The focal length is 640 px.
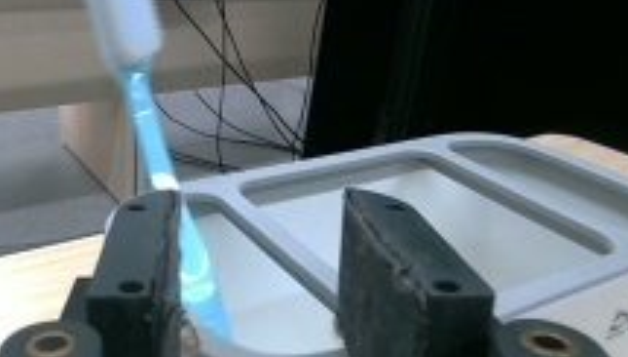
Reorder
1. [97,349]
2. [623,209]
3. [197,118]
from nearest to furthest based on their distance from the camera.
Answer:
1. [97,349]
2. [623,209]
3. [197,118]

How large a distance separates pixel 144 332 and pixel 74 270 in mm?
272

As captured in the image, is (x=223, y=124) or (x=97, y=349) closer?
(x=97, y=349)

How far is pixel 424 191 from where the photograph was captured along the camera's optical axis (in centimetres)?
21.6

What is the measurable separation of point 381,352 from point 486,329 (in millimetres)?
16

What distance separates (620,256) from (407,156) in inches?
2.78

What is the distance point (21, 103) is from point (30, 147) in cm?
77.8

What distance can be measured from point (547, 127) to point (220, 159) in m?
1.081

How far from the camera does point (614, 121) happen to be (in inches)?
45.97

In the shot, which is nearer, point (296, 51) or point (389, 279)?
point (389, 279)

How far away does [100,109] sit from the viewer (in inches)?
71.41

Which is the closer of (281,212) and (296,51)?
(281,212)

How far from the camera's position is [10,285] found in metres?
0.299

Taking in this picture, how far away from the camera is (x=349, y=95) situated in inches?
59.22

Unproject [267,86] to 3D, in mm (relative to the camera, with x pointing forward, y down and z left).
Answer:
(1871, -269, 143)

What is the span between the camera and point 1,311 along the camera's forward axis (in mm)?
279

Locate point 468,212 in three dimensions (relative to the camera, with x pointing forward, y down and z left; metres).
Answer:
(0.207, 0.011, -0.047)

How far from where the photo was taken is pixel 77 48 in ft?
4.842

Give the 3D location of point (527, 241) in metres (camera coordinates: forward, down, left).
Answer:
(0.189, 0.018, -0.059)

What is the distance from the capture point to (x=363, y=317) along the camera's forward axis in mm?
92

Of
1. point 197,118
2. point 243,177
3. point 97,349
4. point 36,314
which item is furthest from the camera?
point 197,118

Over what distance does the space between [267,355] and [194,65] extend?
164.8 centimetres

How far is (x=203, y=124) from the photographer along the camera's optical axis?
6.623 ft
